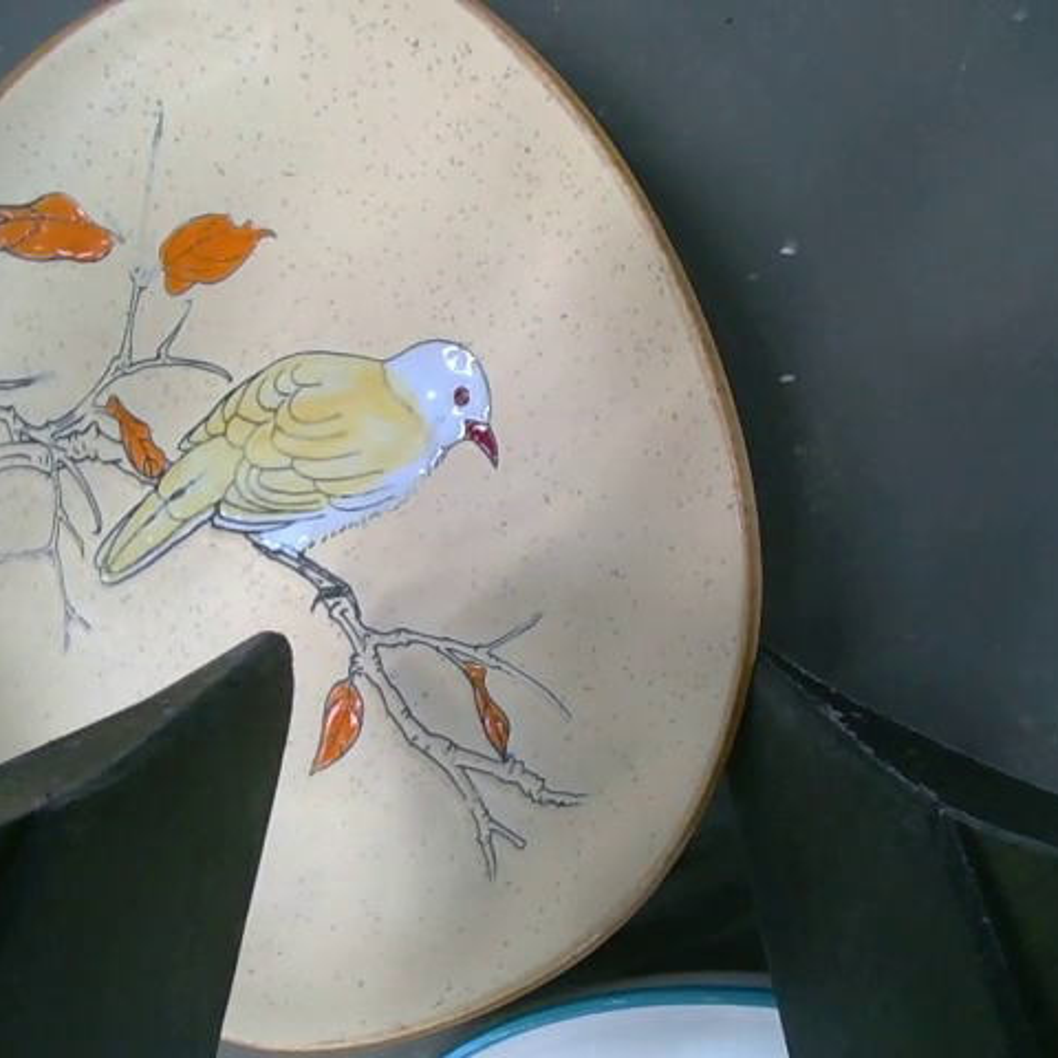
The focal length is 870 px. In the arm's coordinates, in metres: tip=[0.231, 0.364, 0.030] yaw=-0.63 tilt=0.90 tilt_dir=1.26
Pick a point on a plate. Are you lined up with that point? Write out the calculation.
Plate: at (256, 263)
Spot straight below the gripper: (511, 649)
Offset right in the image ~ -0.054 m
Offset up in the image ~ 0.073 m
Image right, in the arm's axes = (cos(yaw), sin(yaw)) = (cos(-0.63), sin(-0.63)) = (0.808, -0.589)
Image up, in the arm's axes = (-sin(yaw), cos(yaw)) = (0.589, 0.808)
Move = offset right * image right + offset up * image up = -0.054 * (0.808, -0.589) + 0.073 * (0.589, 0.808) = (-0.001, 0.091) m
New position = tip + move = (0.231, 0.364) + (-0.001, 0.091) = (0.230, 0.455) m
Distance to move = sqrt((-0.001)**2 + 0.091**2) = 0.091 m
Lined up (within 0.02 m)? 0.091 >= 0.02, so no
